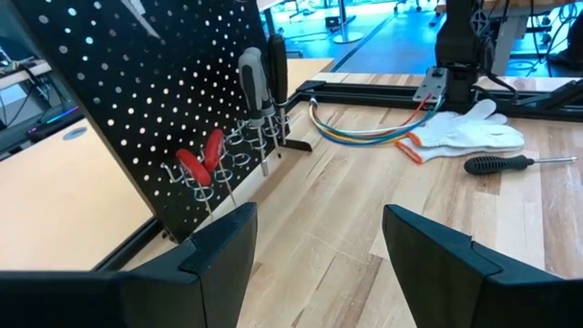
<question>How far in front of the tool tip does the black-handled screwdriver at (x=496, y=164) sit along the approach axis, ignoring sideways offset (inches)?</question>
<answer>Roughly 12 inches</answer>
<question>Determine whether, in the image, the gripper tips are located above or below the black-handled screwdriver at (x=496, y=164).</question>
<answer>Below</answer>
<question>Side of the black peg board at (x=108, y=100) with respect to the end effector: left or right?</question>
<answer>Left</answer>
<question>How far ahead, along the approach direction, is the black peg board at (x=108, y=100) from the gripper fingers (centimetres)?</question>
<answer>Roughly 22 centimetres</answer>
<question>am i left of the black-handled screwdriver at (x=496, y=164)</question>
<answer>Yes</answer>
